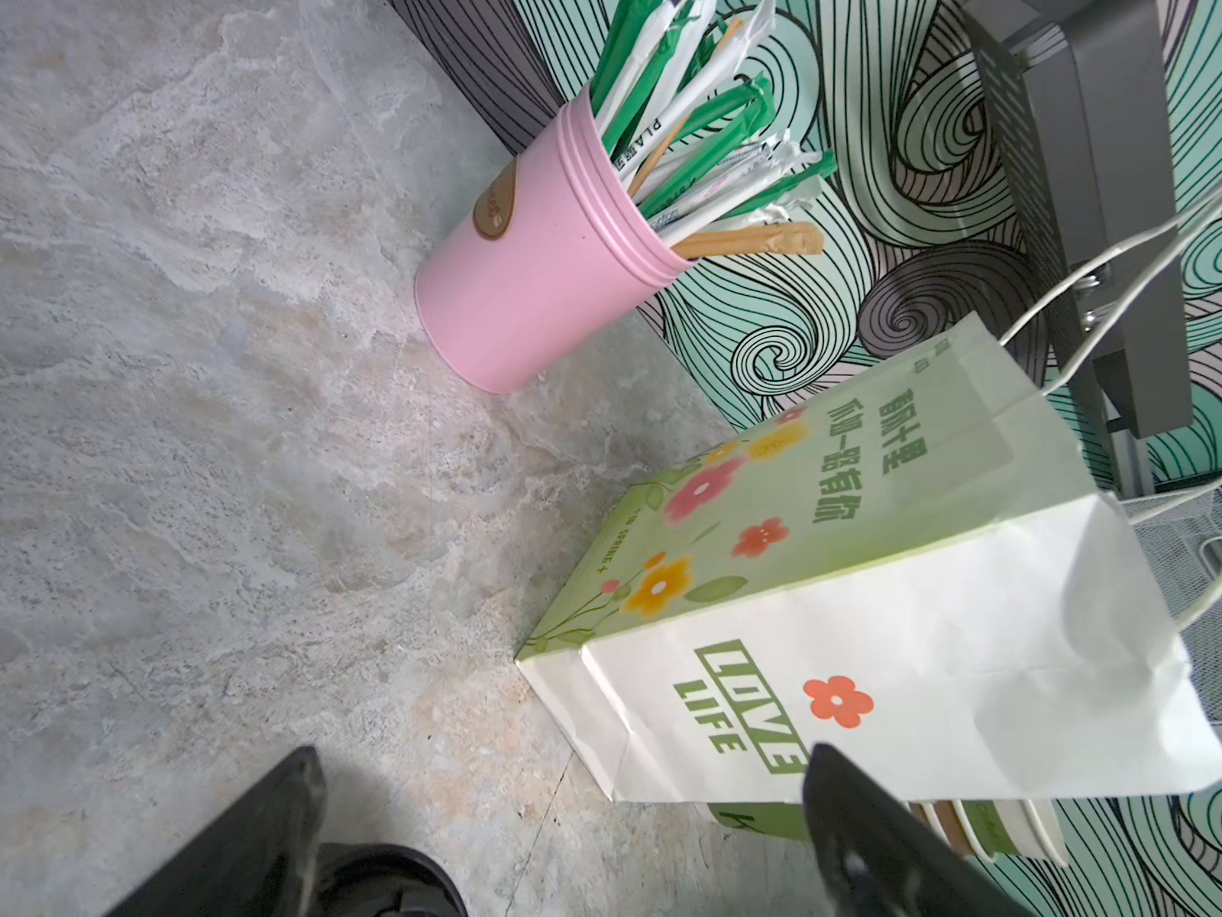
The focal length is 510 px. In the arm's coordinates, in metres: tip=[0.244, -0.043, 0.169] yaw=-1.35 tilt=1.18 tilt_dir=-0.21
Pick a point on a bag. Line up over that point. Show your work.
Bag: at (878, 581)
Going straight down, the gripper lands at: (252, 775)
Offset right in the image: about 0.130 m
Offset up in the image: about 0.056 m
Image right, in the arm's axes = (cos(yaw), sin(yaw)) = (cos(-1.35), sin(-1.35)) = (0.219, -0.976)
Image up, in the arm's axes = (-sin(yaw), cos(yaw)) = (0.976, 0.219)
Move = offset right * image right + offset up * image up = 0.130 * (0.219, -0.976) + 0.056 * (0.976, 0.219) = (0.083, -0.115) m
Target = tip + move = (0.244, -0.043) + (0.083, -0.115) = (0.327, -0.158) m
Distance to move = sqrt(0.083^2 + (-0.115)^2) = 0.142 m
Already lined up (within 0.02 m)? 0.142 >= 0.02, so no
